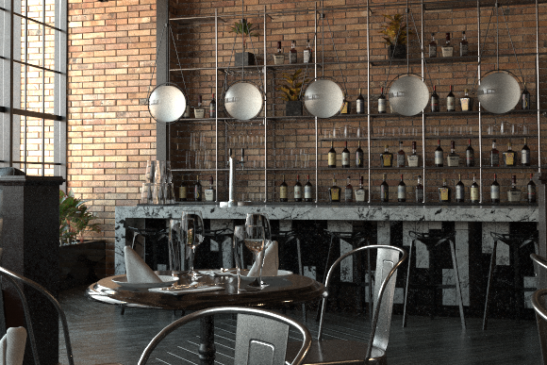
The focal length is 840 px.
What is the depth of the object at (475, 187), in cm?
868.5
